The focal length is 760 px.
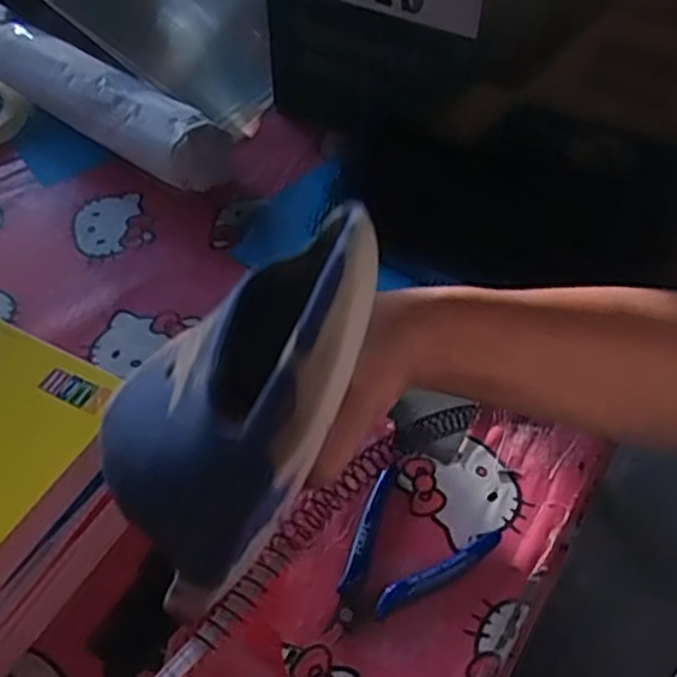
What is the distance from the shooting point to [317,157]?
73.6 cm

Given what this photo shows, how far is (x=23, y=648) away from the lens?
0.45 metres

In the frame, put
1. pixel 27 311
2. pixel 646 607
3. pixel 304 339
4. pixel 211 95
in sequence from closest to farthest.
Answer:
1. pixel 304 339
2. pixel 27 311
3. pixel 211 95
4. pixel 646 607

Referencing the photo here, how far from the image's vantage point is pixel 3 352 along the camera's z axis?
18.55 inches

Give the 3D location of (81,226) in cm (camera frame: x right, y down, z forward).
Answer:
(-23.5, -10.3, 69.9)

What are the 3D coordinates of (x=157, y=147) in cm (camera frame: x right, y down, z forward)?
(-16.3, -17.3, 69.2)

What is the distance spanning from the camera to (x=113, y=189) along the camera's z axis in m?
0.74

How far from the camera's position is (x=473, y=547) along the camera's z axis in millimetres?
480

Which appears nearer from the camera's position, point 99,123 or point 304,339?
point 304,339

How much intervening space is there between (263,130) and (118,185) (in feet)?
0.51

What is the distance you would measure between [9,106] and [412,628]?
0.69 m

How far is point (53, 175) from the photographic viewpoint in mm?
752

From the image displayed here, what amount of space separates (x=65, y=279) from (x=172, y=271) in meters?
0.09

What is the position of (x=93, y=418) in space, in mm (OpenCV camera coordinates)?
(-144, 47, 447)

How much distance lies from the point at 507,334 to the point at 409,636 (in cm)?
21.8

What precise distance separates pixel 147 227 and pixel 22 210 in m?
0.12

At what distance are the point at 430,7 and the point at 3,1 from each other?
2.021 ft

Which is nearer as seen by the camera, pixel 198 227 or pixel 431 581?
pixel 431 581

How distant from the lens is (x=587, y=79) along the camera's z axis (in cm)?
61.4

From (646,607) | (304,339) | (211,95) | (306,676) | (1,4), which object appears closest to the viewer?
(304,339)

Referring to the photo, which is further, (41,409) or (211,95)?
(211,95)

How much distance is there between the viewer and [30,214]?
711mm

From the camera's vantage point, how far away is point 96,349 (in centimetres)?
60.5
